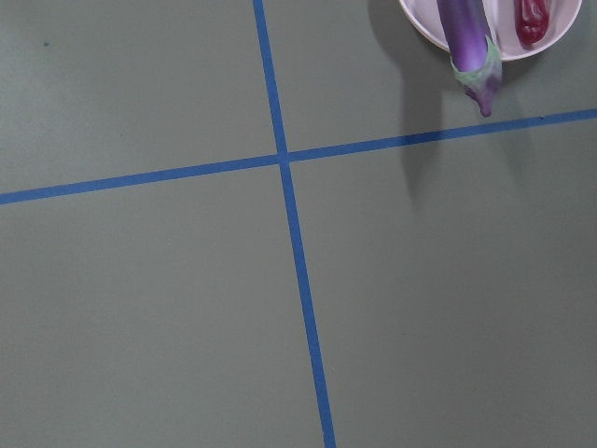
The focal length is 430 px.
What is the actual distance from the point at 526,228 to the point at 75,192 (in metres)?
0.441

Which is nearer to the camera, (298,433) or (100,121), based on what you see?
(298,433)

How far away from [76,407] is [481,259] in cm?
39.9

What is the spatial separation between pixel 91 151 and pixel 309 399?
0.314m

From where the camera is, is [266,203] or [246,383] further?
[266,203]

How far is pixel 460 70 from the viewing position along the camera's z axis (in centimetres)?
38.2

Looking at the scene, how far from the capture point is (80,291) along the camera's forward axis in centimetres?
40.0

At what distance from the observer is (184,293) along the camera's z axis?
40.4cm

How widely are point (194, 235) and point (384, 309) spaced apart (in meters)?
0.194

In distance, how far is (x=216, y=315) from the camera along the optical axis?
40.2 centimetres

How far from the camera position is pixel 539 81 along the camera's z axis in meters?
0.453

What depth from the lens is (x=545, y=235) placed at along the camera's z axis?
16.79 inches

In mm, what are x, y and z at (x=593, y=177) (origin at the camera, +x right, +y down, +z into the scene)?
(300, -49, 438)

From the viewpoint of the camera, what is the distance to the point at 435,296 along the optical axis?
41.3 cm

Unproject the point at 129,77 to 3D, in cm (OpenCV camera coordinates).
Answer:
(-17.0, -14.9, 43.5)

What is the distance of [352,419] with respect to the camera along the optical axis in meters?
0.393

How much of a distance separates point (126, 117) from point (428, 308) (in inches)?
13.70

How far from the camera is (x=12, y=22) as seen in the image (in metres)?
0.439

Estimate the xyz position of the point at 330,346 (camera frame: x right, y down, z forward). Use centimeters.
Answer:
(3.0, 11.2, 40.2)

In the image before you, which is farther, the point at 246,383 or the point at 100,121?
the point at 100,121

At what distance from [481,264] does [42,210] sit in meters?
0.424
